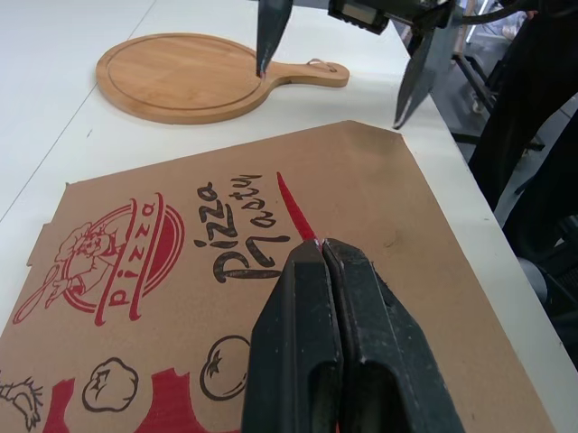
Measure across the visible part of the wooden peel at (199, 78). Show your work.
Actual size ≈ 28.8 cm
Edge pixels: (95, 78), (349, 78)
Apparent size = 349 − 95 = 254 px
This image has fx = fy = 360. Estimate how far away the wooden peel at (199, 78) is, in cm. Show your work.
Distance from the camera = focal length × actual size / apparent size = 360 × 28.8 / 254 = 40.8 cm
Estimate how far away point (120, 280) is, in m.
0.152
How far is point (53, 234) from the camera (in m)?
0.202
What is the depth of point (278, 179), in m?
0.174
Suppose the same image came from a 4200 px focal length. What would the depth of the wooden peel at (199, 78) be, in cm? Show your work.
Distance from the camera = focal length × actual size / apparent size = 4200 × 28.8 / 254 = 476.2 cm
